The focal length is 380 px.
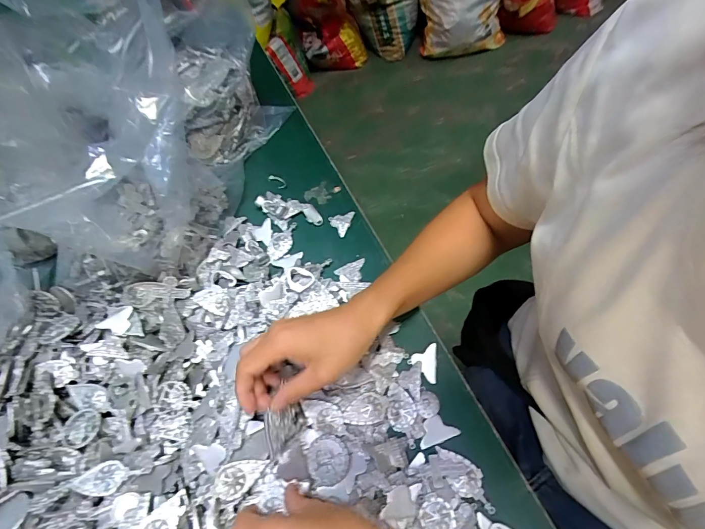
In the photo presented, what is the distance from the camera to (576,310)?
251 millimetres

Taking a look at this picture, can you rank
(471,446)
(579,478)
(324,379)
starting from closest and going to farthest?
(324,379)
(471,446)
(579,478)

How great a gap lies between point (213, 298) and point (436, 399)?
0.25 m

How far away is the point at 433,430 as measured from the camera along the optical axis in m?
0.34

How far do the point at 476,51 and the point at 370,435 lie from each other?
1746mm

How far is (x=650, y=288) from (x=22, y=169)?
0.61 meters

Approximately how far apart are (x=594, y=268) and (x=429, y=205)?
1.16 m

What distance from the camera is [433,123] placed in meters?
1.48

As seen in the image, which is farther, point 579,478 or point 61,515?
point 579,478

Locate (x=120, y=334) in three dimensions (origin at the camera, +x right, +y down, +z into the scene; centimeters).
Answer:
(-23.4, 7.1, 38.2)

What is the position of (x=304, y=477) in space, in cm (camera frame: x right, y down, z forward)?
(-4.0, 17.8, 31.6)

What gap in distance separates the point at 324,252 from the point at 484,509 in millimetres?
286

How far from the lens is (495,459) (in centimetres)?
32.6

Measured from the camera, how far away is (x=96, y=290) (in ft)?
1.38

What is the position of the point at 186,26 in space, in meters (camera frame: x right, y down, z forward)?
(-0.220, -0.316, 0.502)

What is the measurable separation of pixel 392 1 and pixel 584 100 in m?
1.64

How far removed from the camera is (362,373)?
0.36m

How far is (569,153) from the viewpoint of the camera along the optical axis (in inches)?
9.82

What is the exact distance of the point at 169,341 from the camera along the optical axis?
0.39m

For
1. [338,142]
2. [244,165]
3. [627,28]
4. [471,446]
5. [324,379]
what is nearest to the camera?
[627,28]

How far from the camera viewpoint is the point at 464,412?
34.5cm

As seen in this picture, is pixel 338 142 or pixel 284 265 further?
pixel 338 142

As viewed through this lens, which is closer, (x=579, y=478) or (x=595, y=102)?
(x=595, y=102)
